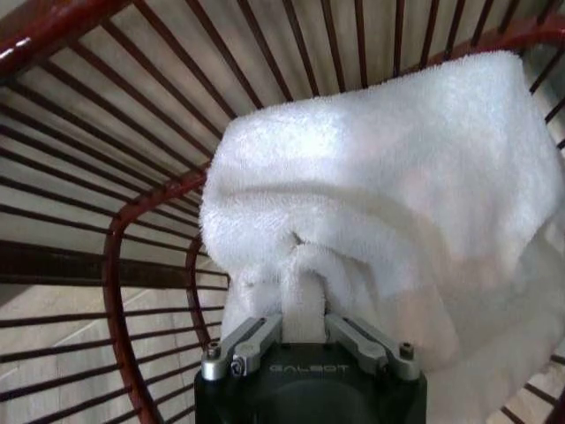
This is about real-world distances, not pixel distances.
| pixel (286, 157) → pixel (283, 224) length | 3.3 centimeters. |
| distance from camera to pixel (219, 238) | 16.9 centimeters. |
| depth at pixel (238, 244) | 16.8 centimeters. |
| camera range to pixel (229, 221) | 16.7 centimeters. |
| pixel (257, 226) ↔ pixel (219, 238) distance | 2.4 centimeters. |
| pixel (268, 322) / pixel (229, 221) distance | 4.9 centimeters. |
